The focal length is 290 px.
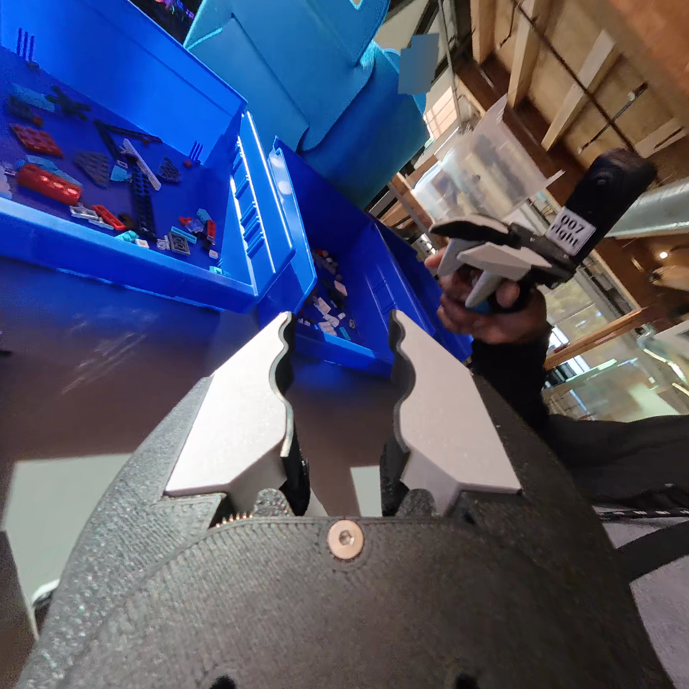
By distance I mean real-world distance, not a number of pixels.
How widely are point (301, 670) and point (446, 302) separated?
0.32 meters

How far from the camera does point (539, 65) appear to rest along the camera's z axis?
4.90m

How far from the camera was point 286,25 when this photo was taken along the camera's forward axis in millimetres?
384

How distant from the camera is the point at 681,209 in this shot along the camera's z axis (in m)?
2.66

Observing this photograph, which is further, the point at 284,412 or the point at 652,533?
the point at 652,533

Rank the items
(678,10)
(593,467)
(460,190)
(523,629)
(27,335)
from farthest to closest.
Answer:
(678,10), (460,190), (593,467), (27,335), (523,629)

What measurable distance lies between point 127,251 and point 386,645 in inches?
9.15

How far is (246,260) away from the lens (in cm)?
27.7

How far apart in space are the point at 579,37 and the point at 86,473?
6.46m

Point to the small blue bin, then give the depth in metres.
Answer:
(373,238), 0.508 metres

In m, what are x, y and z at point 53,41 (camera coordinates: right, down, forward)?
(-0.280, -0.292, 0.278)

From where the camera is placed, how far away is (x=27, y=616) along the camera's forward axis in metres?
0.12

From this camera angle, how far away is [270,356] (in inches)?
3.98

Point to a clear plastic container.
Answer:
[484, 168]

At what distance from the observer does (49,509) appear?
14.1 cm

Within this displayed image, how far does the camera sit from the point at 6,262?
18.3 cm

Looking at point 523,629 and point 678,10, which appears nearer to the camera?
point 523,629

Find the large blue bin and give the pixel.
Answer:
(238, 112)

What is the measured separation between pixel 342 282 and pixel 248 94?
0.31 m

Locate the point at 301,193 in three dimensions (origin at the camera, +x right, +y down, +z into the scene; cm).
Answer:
(-6.7, -23.5, 45.1)
